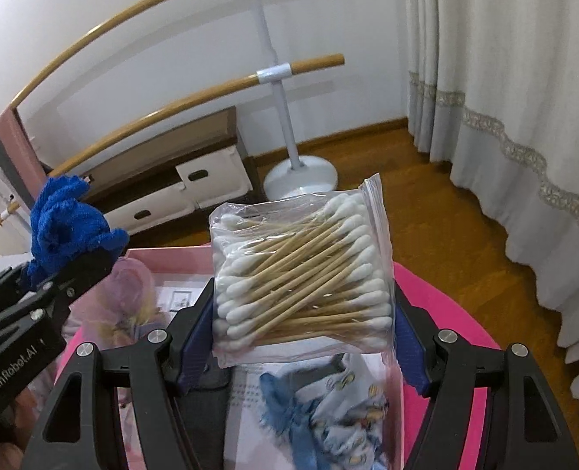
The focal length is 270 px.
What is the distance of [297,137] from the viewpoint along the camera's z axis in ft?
5.02

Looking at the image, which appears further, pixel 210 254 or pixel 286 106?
pixel 286 106

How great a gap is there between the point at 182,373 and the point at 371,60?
157.7 cm

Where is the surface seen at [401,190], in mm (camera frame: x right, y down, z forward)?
(554, -214, 1239)

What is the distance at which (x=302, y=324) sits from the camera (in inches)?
3.75

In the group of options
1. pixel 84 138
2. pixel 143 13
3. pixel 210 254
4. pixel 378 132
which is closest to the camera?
pixel 210 254

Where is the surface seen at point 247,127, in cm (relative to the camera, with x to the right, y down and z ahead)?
(-23.8, -59.2, 139.6)

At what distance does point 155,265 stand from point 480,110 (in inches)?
45.17

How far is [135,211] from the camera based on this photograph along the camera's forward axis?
1.22m

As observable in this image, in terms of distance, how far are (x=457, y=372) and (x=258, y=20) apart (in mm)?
1109

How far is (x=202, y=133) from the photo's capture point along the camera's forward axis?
115.0cm

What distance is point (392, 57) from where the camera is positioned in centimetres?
118.3

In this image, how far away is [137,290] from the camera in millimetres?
223

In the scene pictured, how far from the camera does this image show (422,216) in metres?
1.12

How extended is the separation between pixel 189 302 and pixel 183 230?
4.078 feet

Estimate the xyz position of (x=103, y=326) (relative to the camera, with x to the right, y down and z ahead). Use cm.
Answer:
(-17.3, 8.7, 19.5)

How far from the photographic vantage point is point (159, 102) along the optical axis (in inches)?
45.26

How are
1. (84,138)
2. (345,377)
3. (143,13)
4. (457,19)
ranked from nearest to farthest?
1. (345,377)
2. (457,19)
3. (143,13)
4. (84,138)

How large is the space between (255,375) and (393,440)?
0.418 ft

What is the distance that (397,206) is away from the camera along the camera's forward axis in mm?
1189

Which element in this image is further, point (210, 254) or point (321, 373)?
point (210, 254)

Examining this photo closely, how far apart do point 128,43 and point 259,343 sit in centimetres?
143.1

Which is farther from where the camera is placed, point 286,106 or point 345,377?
point 286,106
